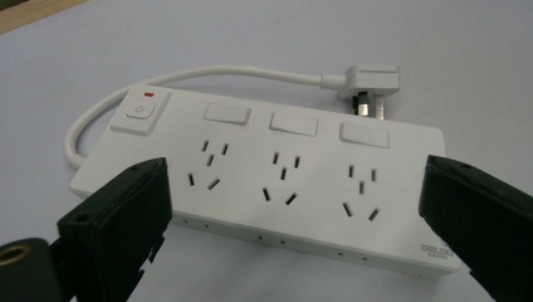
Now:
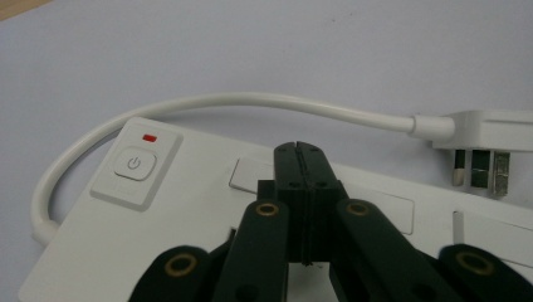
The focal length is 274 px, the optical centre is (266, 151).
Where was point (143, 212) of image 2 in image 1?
[148, 136]
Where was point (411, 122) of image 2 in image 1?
[320, 78]
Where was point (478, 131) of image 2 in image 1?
[355, 78]
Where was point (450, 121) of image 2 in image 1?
[344, 76]
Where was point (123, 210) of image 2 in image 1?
[134, 136]
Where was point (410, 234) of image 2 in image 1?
[314, 136]
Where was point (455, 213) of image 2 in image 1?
[341, 124]
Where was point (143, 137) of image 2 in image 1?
[144, 94]
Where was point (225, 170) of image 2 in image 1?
[201, 110]
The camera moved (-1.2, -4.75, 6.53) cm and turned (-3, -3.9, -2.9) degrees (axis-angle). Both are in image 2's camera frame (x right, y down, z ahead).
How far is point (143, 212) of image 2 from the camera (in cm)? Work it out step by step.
Same point in image 1: (148, 136)
Lens distortion: small
Without the rotation = (148, 136) rotated by (3, 3.9, 2.9) degrees = (170, 117)
Shift in y = 117 − 212 = -95 px
Pixels from centre = 117 − 151 = -34 px
Depth = (focal length × move down − pixels from centre × move ahead) / shift = (274 × (-4.75) − (-34) × 6.53) / (-95) = (-1301.5 − (-222.02)) / (-95) = -1079.48 / (-95) = 11.4 cm
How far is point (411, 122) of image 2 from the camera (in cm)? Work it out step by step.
Same point in image 1: (320, 78)
Lens distortion: small
Without the rotation = (320, 78) rotated by (3, 3.9, 2.9) degrees = (345, 64)
Shift in x = 345 − 411 = -66 px
Pixels from centre = 345 − 266 = 79 px
Depth = (focal length × move right − pixels from centre × move ahead) / shift = (274 × (-1.2) − 79 × 6.53) / (-66) = (-328.8 − 515.87) / (-66) = -844.67 / (-66) = 12.8 cm
